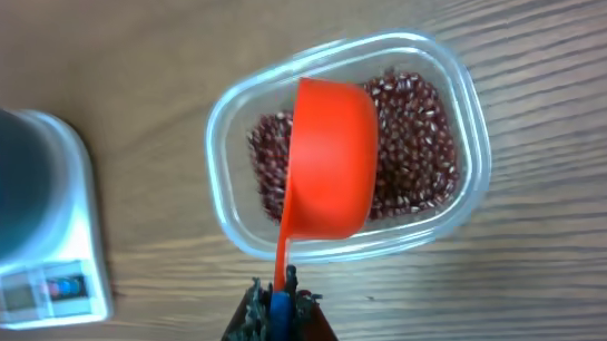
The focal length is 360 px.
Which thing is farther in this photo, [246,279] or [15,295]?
[15,295]

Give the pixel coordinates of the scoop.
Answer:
[325, 159]

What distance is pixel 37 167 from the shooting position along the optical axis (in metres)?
0.30

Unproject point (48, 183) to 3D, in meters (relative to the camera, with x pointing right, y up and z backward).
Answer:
(-0.231, -0.012, -0.316)

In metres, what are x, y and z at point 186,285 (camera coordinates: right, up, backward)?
(-0.105, -0.104, -0.319)

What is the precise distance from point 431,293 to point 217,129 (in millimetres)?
184

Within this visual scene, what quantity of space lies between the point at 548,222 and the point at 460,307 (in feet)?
0.26

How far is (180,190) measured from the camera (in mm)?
326

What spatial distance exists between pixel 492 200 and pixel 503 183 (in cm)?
1.3

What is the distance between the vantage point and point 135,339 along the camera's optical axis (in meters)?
0.34

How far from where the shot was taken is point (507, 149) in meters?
0.24

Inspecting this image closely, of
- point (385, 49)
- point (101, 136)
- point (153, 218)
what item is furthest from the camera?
point (101, 136)

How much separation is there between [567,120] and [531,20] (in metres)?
0.07

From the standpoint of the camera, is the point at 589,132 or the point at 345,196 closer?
the point at 345,196

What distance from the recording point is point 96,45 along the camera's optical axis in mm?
372

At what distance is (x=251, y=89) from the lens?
0.23 metres

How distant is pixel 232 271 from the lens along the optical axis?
304 millimetres

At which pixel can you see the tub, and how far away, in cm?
[383, 45], 20.2 cm

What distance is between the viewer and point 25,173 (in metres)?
0.29
